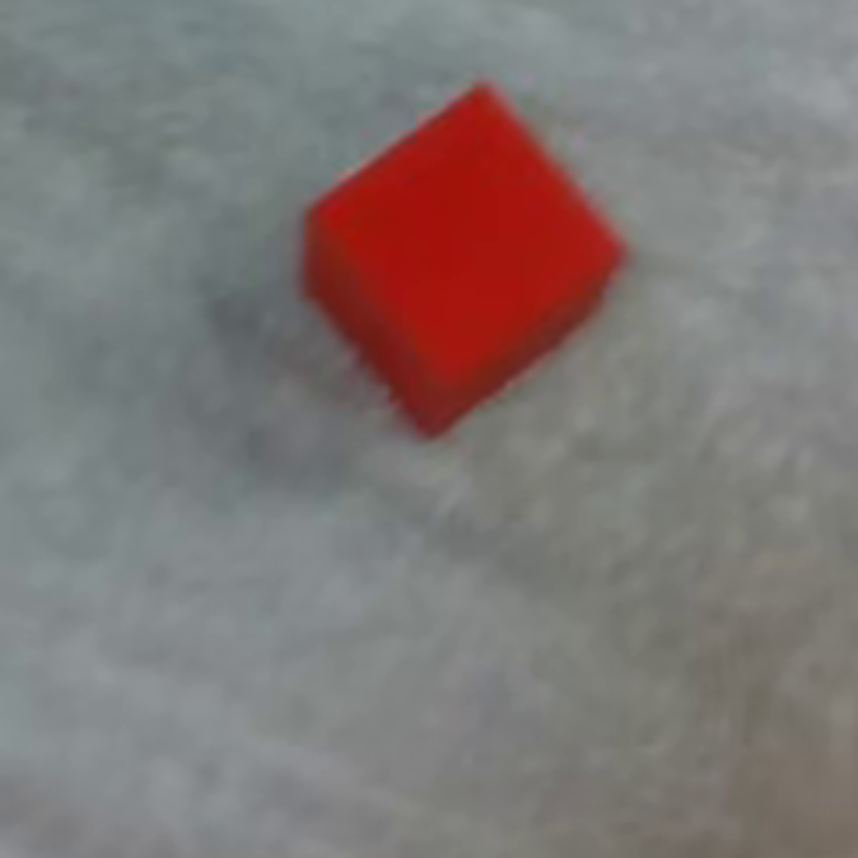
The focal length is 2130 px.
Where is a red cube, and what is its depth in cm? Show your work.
Position in the image: (460, 257)
Edge pixels: (348, 342), (562, 173)
Span in pixels = √((562 − 348)² + (342 − 173)²) = 273 px
True span ≈ 4.8 cm
Depth = focal length × true span ÷ span in pixels = 2130 × 4.8 ÷ 273 = 37.5 cm
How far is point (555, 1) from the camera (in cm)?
41.0
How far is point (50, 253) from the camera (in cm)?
39.4
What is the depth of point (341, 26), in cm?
40.8
